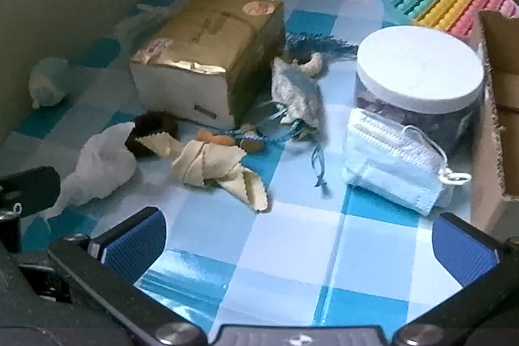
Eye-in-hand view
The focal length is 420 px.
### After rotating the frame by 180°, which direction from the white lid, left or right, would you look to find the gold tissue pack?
Right.

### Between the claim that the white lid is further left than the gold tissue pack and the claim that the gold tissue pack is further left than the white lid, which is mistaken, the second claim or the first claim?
The first claim.

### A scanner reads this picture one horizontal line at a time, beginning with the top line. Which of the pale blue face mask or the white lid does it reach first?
The white lid.

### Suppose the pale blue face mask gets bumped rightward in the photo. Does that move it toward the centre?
No.

